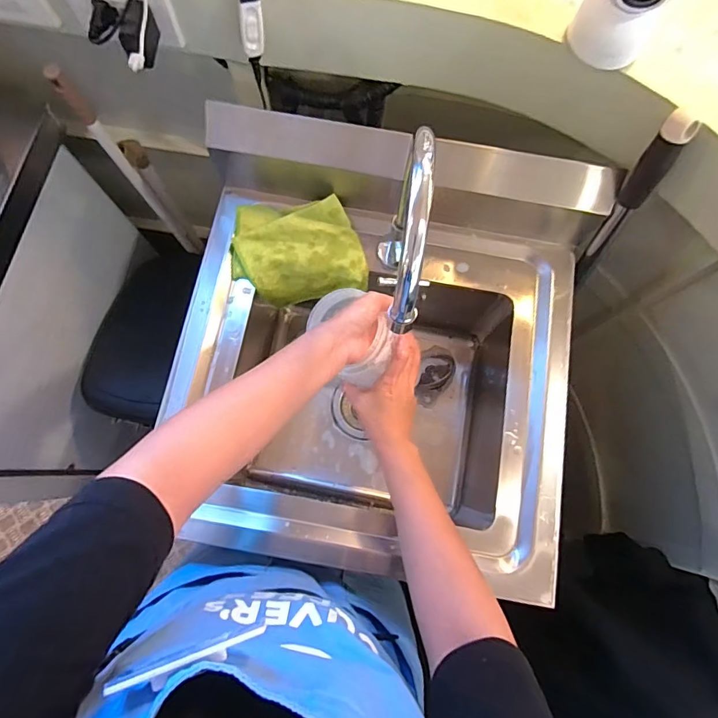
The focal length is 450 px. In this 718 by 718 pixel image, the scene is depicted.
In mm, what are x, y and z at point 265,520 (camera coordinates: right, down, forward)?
(-112, 192, 531)

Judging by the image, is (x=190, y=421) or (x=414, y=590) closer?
(x=190, y=421)

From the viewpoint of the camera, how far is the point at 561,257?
0.617m

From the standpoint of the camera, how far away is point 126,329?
849mm

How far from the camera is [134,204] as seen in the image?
91.5 cm

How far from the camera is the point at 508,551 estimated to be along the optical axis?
52.4 cm

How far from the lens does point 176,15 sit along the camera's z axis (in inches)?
19.78

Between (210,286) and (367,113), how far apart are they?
12.65 inches

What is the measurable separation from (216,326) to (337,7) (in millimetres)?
387

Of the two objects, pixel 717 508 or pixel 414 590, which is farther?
pixel 717 508

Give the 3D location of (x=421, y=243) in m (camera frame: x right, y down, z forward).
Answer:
(0.044, -0.083, 0.318)

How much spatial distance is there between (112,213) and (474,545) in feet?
2.850

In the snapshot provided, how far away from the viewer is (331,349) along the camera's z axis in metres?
0.433

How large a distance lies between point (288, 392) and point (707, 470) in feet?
2.250

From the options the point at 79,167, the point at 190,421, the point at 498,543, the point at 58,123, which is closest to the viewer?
the point at 190,421

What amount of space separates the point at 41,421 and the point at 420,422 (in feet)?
2.221

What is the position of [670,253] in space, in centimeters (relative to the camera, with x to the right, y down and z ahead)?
(43.0, -14.6, 61.5)

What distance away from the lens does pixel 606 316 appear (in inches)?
30.18

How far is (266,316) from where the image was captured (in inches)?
29.84

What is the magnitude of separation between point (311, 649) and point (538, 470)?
34.0 centimetres

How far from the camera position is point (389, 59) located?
52.3cm

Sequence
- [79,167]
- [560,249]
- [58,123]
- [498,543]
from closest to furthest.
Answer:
[498,543] → [560,249] → [58,123] → [79,167]
